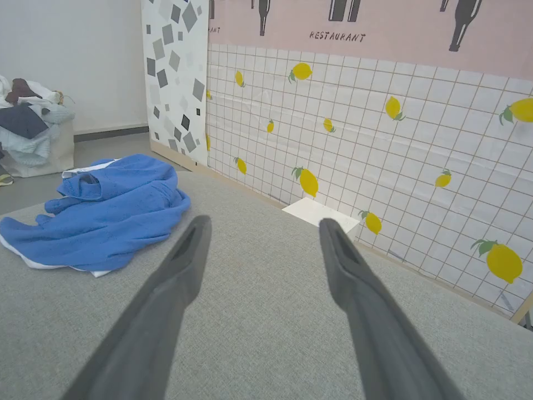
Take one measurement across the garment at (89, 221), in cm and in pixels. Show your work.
True size ≈ 23.7 cm
Endpoints: (27, 264), (172, 167)
Apparent size = √((172 − 27)² + (264 − 167)²) = 174 px
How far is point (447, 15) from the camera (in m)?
0.608
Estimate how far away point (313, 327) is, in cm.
25.9
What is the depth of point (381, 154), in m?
0.797
